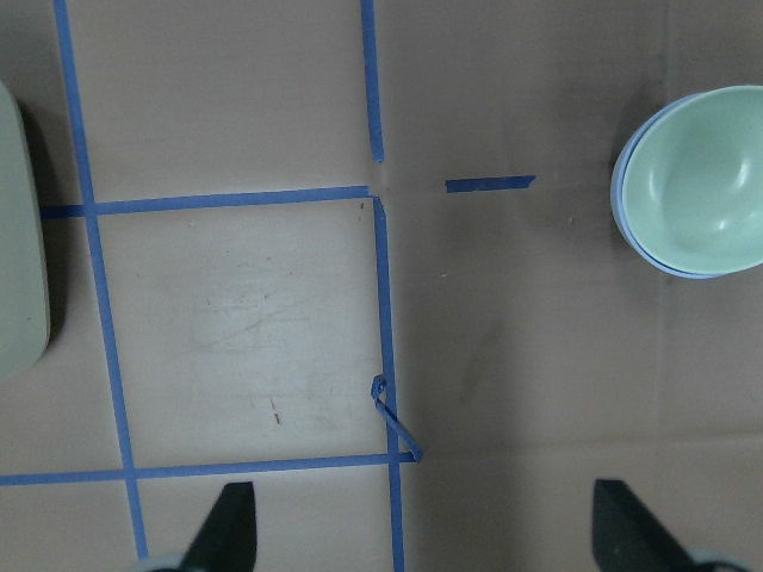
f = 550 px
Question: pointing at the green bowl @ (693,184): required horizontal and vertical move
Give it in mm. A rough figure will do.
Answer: 235 millimetres to the right and 111 millimetres up in the gripper's frame.

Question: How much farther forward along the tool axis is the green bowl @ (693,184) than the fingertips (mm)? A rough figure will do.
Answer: 293 millimetres more.

